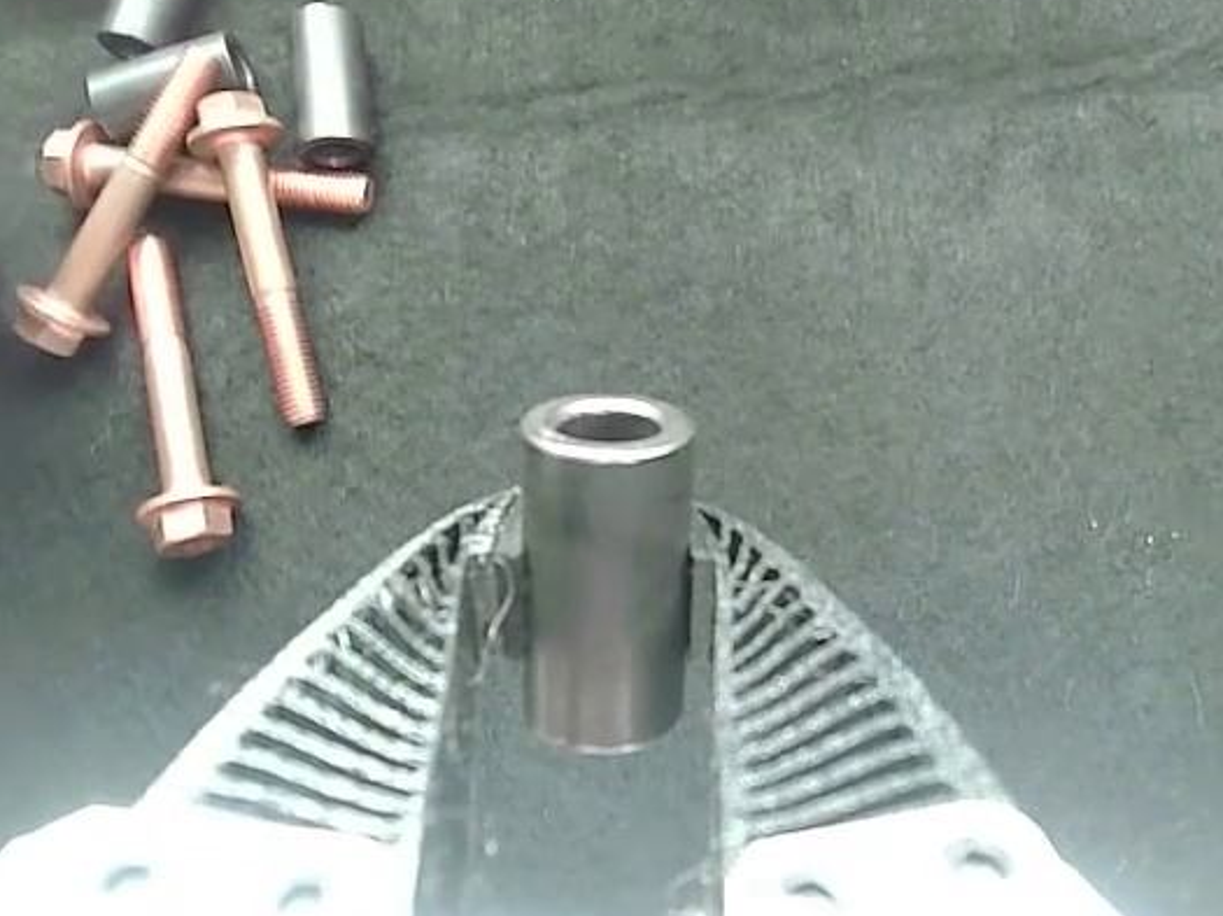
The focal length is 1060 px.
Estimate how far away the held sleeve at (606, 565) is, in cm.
12.0
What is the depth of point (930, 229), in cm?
24.0
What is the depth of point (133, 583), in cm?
23.4
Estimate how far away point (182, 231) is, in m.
0.26
